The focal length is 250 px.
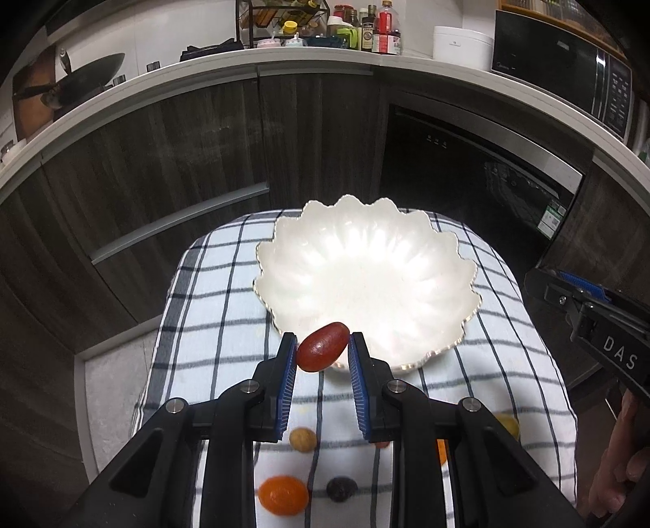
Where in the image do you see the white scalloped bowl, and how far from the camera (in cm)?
[427, 240], 36.1 cm

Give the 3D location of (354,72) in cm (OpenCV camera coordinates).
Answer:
(9.5, -59.6, 54.4)

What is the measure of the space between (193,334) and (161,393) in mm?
92

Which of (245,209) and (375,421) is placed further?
(245,209)

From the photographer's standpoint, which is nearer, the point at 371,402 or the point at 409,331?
the point at 371,402

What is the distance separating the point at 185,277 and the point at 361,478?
36.2 centimetres

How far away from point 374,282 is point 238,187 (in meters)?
0.497

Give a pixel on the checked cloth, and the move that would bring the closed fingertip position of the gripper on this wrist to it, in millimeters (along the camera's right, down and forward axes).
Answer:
[219,325], offset (-134, 29, 173)

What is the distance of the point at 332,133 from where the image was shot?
2.191 ft

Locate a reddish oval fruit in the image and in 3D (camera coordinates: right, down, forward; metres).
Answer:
(322,346), at (0.000, 0.032, 0.111)

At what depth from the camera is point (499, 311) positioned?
1.030 feet

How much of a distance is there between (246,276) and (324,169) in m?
0.530

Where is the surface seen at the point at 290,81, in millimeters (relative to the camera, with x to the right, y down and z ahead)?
(-82, -502, 492)

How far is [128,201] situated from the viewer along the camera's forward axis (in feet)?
1.567

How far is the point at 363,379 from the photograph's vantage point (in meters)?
0.081

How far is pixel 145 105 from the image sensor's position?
35.0cm

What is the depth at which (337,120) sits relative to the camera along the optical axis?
64.5cm

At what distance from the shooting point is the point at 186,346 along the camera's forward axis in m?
0.277

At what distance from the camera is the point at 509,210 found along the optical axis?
0.461 meters

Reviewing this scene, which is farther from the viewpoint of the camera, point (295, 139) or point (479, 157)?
point (295, 139)
